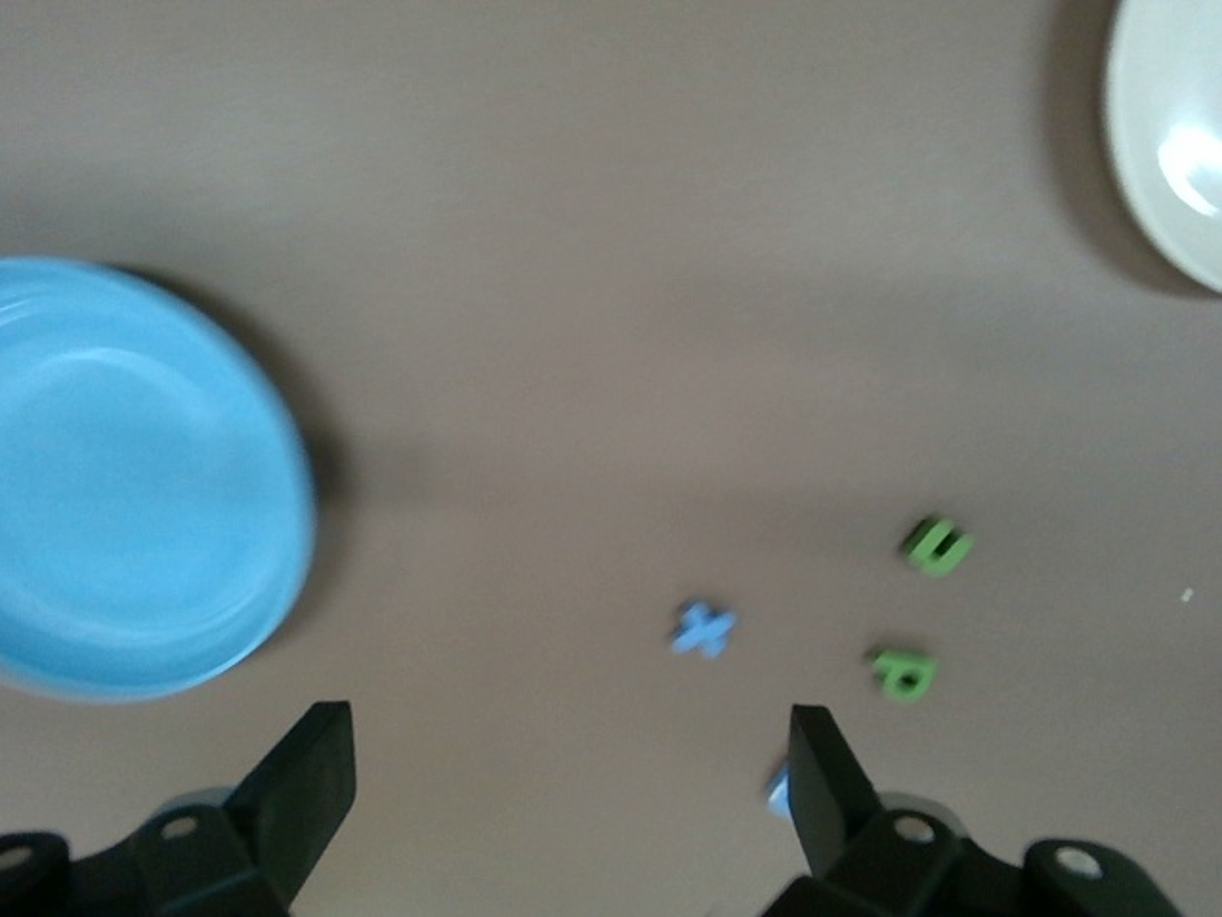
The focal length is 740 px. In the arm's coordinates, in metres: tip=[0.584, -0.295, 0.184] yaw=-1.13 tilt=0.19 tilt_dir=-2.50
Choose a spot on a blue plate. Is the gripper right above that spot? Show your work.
Blue plate: at (159, 501)
Going straight down, the gripper lands at: (578, 490)
Offset right in the picture ≈ -0.193 m
Offset up in the picture ≈ 0.001 m
Picture right, in the arm's axes = (cos(yaw), sin(yaw)) = (cos(-1.13), sin(-1.13)) = (0.427, -0.904)
Picture up, in the arm's axes = (-sin(yaw), cos(yaw)) = (0.904, 0.427)
Move = offset right × picture right + offset up × picture up = -0.193 × (0.427, -0.904) + 0.001 × (0.904, 0.427) = (-0.082, 0.175) m
Target = tip + move = (0.584, -0.295) + (-0.082, 0.175) = (0.502, -0.120) m
Distance to move = √((-0.082)² + 0.175²) = 0.193 m
Lined up (within 0.02 m)? 0.193 ≥ 0.02, so no
